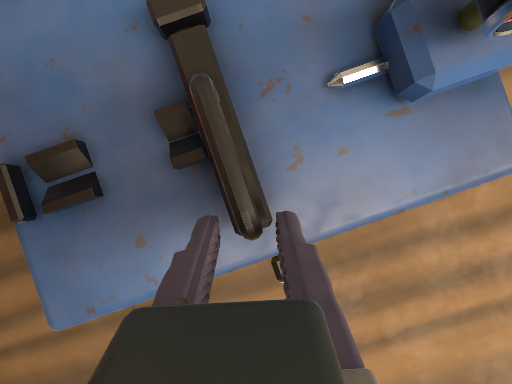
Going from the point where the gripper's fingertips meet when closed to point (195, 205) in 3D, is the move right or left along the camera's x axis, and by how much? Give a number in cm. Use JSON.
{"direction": "left", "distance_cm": 3.7}

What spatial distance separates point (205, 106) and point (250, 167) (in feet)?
0.180

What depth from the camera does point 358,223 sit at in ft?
0.700

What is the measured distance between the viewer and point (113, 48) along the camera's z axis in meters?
0.214

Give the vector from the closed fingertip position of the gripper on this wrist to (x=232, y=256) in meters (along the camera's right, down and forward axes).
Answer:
(-0.012, 0.025, 0.045)

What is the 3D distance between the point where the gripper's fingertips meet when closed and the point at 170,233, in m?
0.072

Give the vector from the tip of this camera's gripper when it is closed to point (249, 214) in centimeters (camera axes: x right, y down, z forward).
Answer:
(0.1, -0.9, -2.1)

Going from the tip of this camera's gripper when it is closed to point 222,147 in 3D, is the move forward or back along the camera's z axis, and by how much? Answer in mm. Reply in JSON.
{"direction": "back", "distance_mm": 21}

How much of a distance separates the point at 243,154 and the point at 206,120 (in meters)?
0.047

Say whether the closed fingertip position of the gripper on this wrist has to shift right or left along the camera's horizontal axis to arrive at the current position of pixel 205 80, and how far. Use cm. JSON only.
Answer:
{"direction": "left", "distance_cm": 2.0}

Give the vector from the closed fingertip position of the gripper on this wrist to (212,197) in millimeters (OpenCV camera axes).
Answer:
(-26, -15, 46)

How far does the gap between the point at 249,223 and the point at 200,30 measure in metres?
0.126

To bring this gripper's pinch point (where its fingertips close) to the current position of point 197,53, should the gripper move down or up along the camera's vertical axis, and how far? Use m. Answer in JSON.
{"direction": "up", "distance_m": 0.105}

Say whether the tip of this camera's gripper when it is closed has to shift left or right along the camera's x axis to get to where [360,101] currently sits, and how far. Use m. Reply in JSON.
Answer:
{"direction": "right", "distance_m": 0.077}

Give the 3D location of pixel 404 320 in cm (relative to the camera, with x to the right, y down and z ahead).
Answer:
(15.0, 13.0, 31.2)

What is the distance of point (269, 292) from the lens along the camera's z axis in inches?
12.31

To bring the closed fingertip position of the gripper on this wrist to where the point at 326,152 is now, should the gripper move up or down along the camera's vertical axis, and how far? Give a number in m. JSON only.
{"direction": "up", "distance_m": 0.047}

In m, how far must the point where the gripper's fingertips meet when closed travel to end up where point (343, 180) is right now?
0.084

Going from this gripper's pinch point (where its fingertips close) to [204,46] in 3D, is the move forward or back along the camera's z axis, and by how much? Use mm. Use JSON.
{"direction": "forward", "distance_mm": 23}

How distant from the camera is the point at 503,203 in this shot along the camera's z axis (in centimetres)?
31.1
